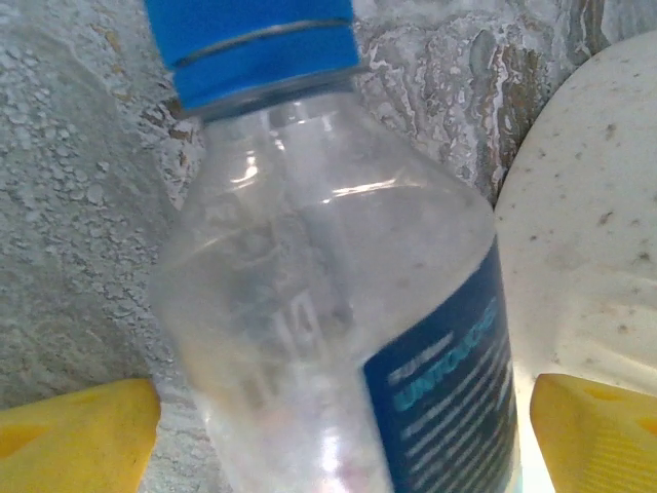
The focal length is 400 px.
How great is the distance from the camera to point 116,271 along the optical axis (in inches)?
3.35

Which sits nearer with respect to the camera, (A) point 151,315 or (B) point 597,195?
(A) point 151,315

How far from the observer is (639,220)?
101 millimetres

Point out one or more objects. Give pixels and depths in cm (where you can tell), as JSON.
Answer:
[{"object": "bin", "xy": [595, 236], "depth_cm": 10.8}, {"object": "clear plastic bottle", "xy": [329, 308]}]

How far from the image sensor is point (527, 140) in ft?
0.460

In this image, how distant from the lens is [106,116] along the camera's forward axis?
0.261ft

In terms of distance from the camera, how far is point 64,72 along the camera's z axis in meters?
0.075

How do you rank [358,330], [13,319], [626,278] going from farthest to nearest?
[626,278] > [13,319] > [358,330]

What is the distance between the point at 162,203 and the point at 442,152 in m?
0.083

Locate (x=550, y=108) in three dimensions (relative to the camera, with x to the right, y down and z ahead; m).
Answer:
(0.077, -0.049, 0.141)

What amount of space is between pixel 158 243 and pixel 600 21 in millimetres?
180

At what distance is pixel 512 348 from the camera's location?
12.9cm

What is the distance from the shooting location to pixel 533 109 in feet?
0.473

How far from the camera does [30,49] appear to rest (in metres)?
0.072

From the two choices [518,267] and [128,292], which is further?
[518,267]

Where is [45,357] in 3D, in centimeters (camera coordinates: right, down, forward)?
(-5.9, 2.3, 8.1)
